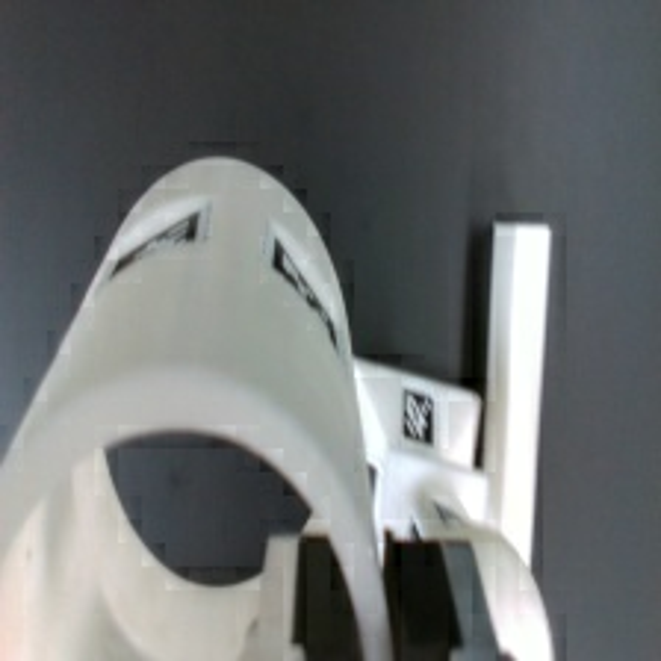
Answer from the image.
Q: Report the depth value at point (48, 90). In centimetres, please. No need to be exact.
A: It's about 27 cm away.
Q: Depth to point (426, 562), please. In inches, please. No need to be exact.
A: It's roughly 3 in from the lens.
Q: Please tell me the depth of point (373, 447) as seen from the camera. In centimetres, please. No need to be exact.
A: I'd estimate 29 cm.
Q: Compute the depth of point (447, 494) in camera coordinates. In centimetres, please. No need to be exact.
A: About 25 cm from the camera.
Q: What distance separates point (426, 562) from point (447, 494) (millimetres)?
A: About 181 mm.
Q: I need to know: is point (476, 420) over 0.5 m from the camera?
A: Nope
